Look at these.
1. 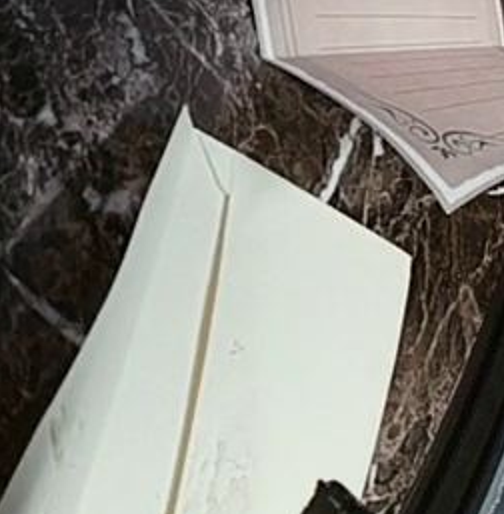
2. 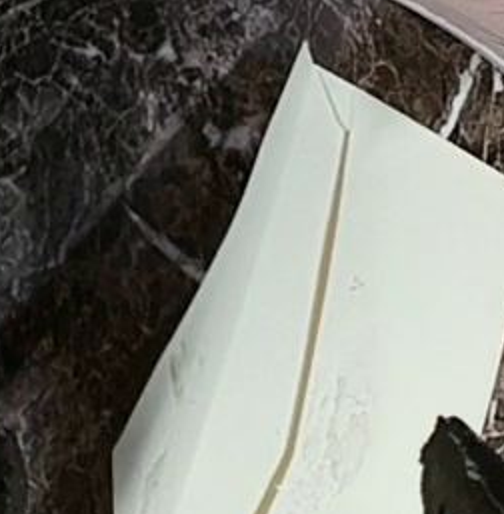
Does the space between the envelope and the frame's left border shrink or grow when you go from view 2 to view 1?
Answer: shrink
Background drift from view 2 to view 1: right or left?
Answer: left
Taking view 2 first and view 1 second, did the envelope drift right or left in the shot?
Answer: left
